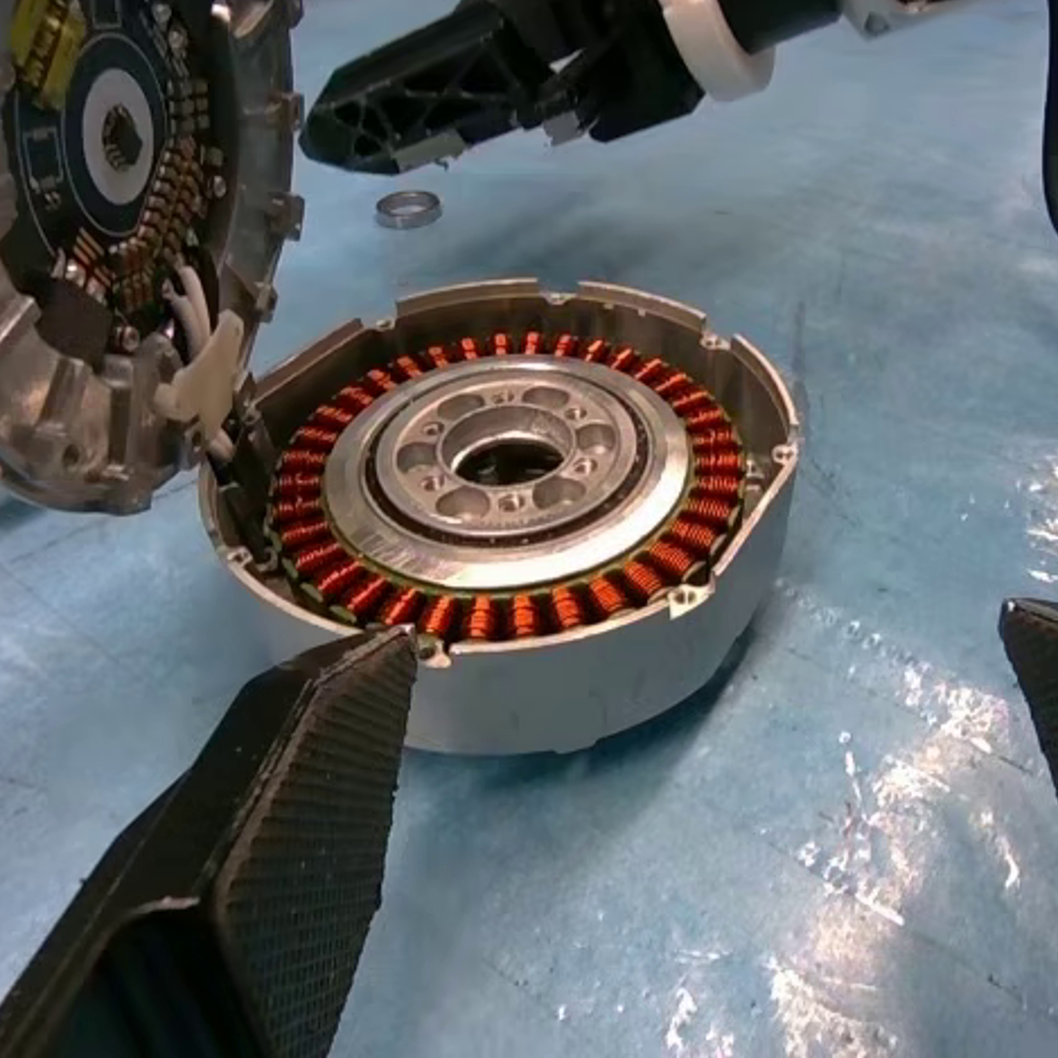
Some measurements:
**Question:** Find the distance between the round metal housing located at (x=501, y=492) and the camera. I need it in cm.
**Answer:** ~14.4 cm

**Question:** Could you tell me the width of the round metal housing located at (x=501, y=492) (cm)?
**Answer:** ~9.1 cm

